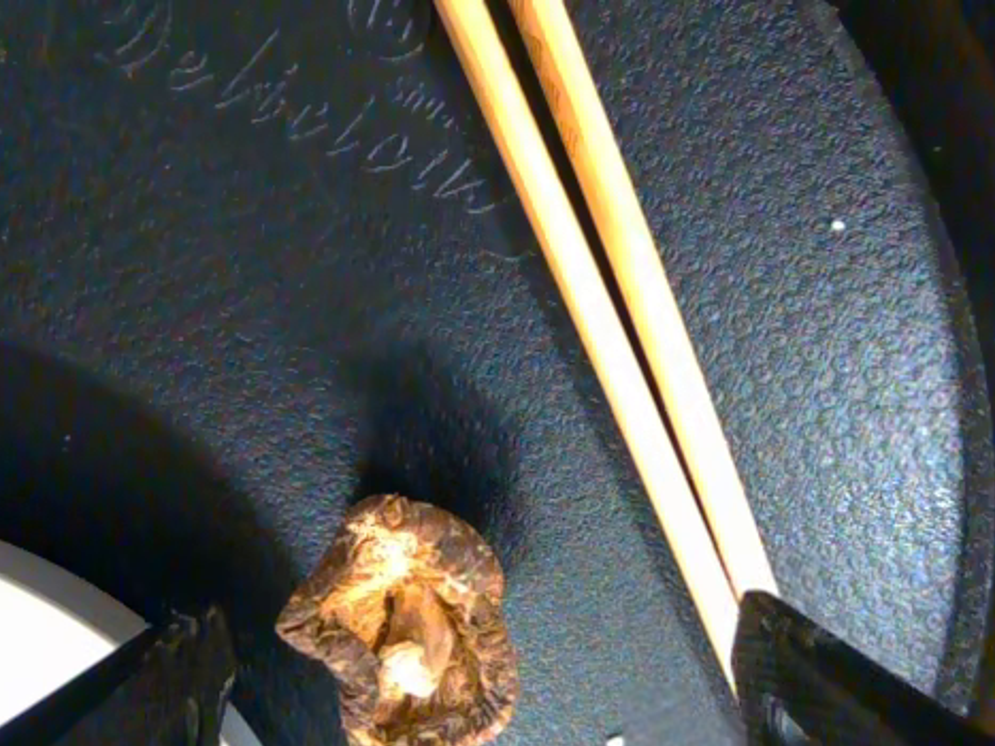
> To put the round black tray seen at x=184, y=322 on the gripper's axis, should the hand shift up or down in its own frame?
up
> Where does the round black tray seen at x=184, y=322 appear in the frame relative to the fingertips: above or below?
above
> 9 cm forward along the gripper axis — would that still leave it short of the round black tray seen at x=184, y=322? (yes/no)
no
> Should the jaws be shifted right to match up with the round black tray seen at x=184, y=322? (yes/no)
no
